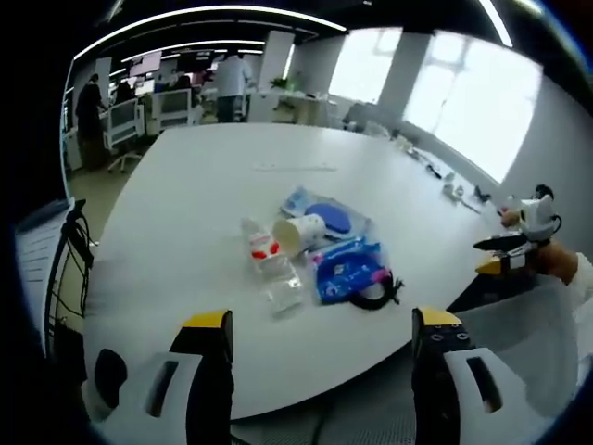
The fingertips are 0.16 meters off the work surface.
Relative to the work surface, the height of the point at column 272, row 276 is 0.04 meters.
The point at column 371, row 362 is 0.00 meters above the work surface.
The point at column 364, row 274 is 0.03 meters above the work surface.
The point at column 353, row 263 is 0.03 meters above the work surface.
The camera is 0.28 meters above the work surface.
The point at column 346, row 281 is 0.02 meters above the work surface.
